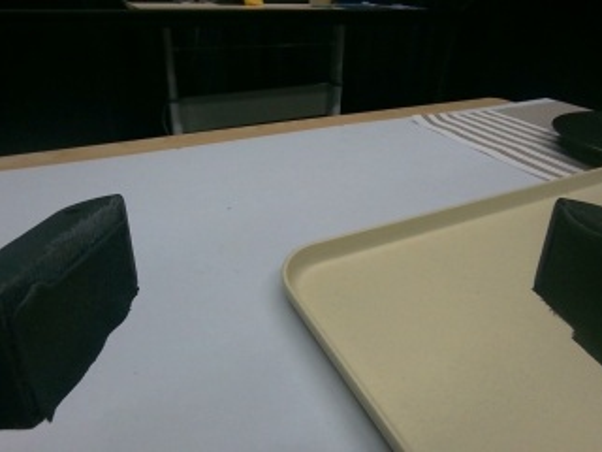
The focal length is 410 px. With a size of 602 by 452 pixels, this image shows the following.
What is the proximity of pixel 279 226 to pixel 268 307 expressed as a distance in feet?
0.292

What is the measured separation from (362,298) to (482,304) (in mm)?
70

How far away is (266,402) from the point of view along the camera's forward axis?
183mm

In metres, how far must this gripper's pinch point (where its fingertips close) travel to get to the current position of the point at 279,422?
0.112

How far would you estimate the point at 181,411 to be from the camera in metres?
0.179

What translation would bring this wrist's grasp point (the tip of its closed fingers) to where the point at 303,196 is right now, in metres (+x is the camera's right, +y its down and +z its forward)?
(-0.004, -0.021, 0.247)

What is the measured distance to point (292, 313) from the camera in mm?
232

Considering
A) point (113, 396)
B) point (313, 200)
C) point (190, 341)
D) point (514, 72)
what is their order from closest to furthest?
point (113, 396), point (190, 341), point (313, 200), point (514, 72)

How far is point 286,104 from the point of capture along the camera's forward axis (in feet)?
5.548

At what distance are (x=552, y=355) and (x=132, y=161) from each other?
0.390 m

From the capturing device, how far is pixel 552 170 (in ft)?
1.347

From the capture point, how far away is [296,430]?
172mm

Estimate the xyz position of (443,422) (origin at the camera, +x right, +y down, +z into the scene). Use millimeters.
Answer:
(61, 84, 172)

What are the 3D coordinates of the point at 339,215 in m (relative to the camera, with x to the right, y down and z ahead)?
(0.031, -0.008, 0.328)

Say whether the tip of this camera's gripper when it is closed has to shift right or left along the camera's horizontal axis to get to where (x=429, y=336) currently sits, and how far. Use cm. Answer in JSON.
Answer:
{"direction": "right", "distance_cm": 6.2}

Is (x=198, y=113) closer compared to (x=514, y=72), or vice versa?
(x=514, y=72)

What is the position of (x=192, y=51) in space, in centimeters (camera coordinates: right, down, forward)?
(-42.4, -68.2, 160.1)

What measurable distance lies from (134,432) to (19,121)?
168.2 centimetres

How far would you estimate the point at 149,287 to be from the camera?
250mm

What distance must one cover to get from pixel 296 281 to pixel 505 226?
0.565 ft

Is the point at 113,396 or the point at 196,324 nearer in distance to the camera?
the point at 113,396

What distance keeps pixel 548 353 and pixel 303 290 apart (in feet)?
0.437

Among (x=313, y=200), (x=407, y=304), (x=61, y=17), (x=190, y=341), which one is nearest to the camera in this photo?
(x=190, y=341)

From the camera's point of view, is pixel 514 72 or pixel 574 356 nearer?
pixel 574 356

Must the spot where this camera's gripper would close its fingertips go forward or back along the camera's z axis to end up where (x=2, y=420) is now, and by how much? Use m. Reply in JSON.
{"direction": "back", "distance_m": 0.045}

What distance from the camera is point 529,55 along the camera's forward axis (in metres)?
1.148

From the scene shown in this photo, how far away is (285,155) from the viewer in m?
0.435
